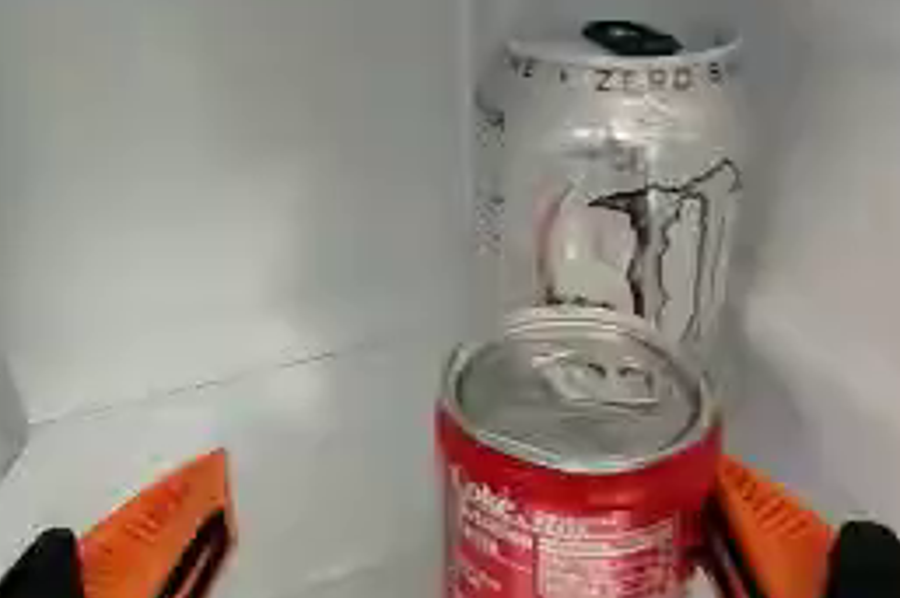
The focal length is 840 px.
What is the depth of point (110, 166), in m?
0.30
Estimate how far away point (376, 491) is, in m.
0.41
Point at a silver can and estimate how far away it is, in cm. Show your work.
Pixel: (628, 183)
Edge pixels: (479, 167), (739, 206)
Span in the image = sqrt((739 - 479)**2 + (206 - 167)**2) = 263 px
True span ~ 5.9 cm
Depth = focal length * true span / span in the image = 840 * 5.9 / 263 = 18.8 cm
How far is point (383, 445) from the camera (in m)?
0.40
